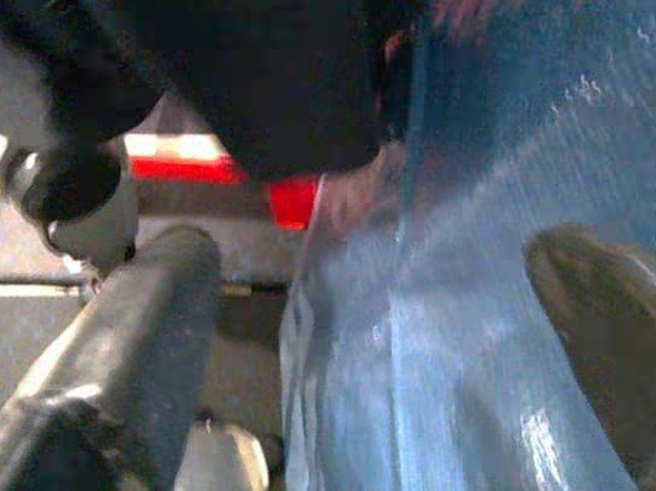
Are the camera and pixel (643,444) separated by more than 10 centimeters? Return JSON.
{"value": false}
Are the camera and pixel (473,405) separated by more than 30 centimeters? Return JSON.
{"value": false}
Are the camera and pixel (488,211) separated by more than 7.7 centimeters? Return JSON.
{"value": true}
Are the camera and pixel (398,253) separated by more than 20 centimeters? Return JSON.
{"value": true}
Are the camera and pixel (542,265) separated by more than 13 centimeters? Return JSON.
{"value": false}
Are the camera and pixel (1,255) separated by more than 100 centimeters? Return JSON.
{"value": false}
